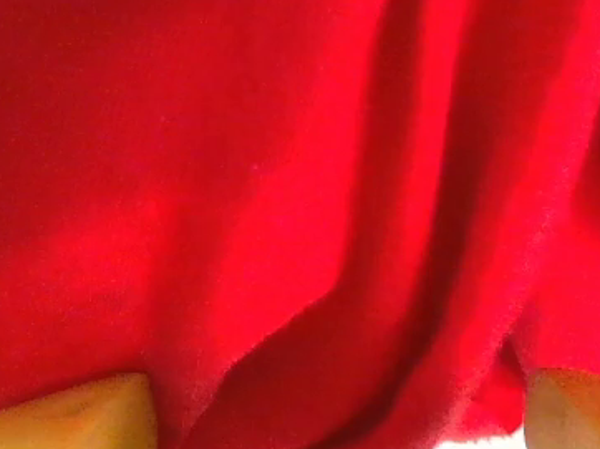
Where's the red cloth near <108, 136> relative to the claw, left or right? Left.
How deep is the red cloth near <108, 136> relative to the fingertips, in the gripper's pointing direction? 9mm.
